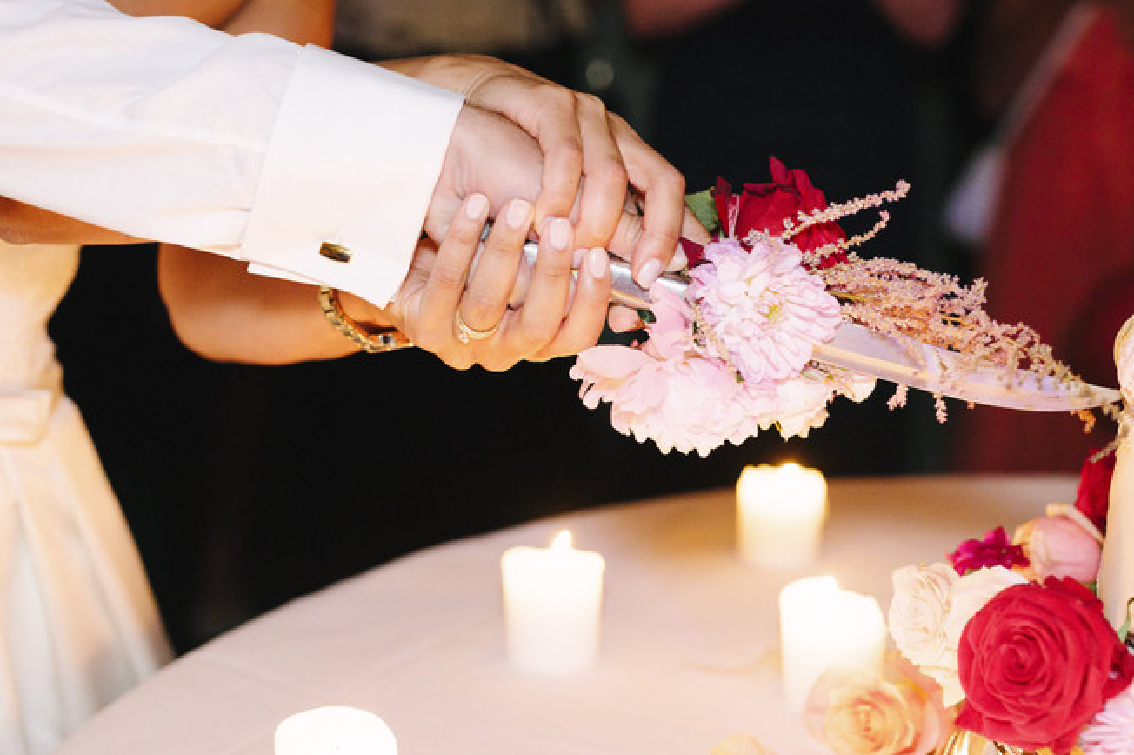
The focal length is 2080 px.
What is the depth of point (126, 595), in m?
1.302
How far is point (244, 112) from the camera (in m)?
0.960
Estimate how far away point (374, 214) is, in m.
1.001
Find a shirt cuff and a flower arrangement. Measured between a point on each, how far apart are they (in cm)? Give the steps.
Shirt cuff: pixel (348, 174), depth: about 98.1 cm
Flower arrangement: pixel (783, 322), depth: about 95.3 cm
Difference in the image plane: about 21.6 cm
Depth difference = 98.1 - 95.3 = 2.8 cm
Distance = sqrt(difference in the image plane^2 + depth difference^2) = sqrt(21.6^2 + 2.8^2) = 21.8 cm
